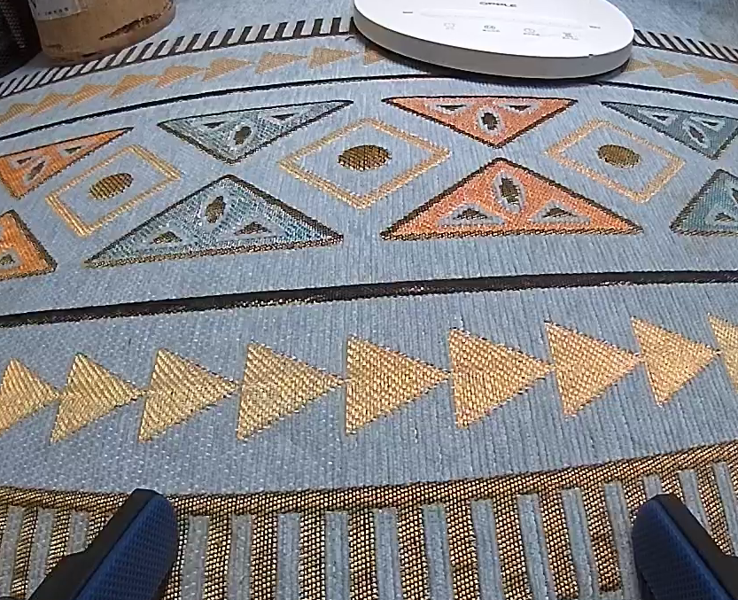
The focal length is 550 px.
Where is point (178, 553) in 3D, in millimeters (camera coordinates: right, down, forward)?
(-42, 54, 105)

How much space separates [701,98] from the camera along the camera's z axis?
238 mm

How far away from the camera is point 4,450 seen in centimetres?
12.1

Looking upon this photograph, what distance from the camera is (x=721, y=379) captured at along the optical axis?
12.8 cm

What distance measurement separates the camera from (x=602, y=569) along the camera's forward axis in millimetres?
98

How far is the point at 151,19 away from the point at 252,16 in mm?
66

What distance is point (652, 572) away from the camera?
8.9 centimetres

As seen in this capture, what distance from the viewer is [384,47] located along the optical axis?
0.823ft

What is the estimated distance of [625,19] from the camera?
0.868 feet

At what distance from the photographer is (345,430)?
124 mm

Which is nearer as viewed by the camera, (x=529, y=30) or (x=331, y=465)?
(x=331, y=465)

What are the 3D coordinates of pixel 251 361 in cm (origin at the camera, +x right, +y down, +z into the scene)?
(-3.0, 1.5, 13.8)

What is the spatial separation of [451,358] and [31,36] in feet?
1.22

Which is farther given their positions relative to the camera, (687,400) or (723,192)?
(723,192)

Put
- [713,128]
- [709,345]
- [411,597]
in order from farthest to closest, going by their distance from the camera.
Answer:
1. [713,128]
2. [709,345]
3. [411,597]

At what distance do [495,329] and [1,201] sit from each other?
0.678ft

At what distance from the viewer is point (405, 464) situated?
0.12 m

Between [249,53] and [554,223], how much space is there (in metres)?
0.19

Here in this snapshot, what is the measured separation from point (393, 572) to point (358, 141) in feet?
0.51

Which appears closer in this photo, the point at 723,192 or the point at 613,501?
the point at 613,501

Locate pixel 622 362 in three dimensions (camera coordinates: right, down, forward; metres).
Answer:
(0.067, 0.016, 0.133)

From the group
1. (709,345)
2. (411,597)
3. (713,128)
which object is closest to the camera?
(411,597)

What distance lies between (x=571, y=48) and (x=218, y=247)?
18.9 centimetres
